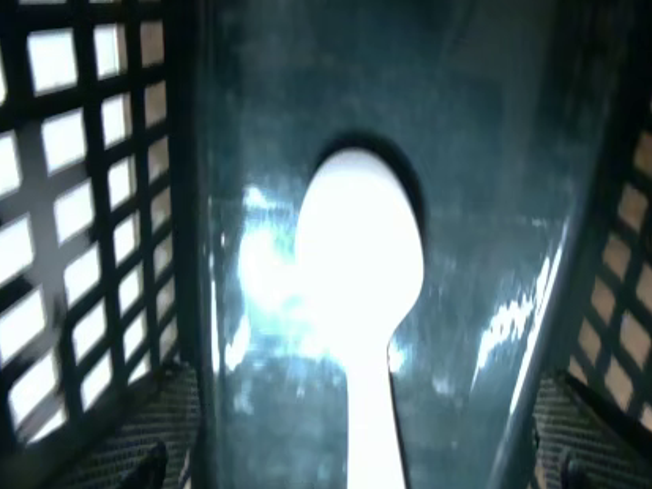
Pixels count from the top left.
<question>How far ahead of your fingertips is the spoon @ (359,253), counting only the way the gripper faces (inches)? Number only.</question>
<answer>1.6</answer>
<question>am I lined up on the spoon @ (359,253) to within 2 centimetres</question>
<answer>Yes.</answer>
